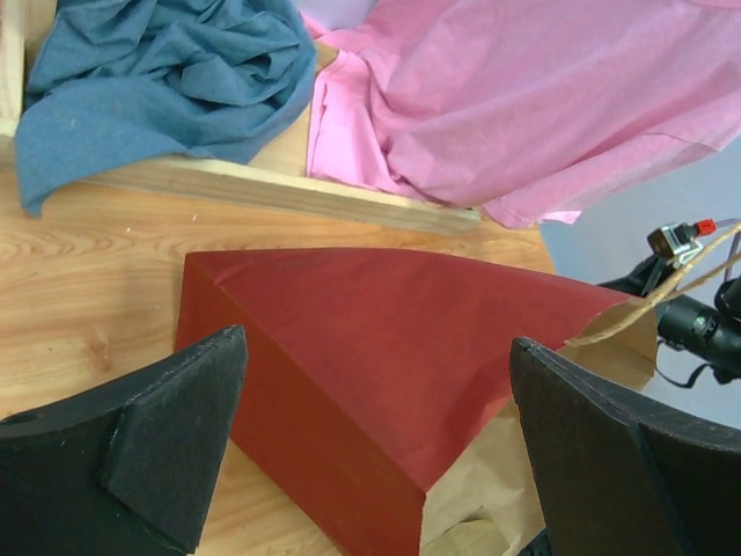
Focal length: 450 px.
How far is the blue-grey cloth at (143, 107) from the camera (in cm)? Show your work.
Real size ~ 26.0 cm
Edges: (27, 107), (305, 107)
Apparent size = 305 - 27 = 278 px
Distance = focal length * real size / apparent size = 450 * 26.0 / 278 = 42.1 cm
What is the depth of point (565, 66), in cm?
47.9
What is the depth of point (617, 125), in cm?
45.6
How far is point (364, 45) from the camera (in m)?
0.655
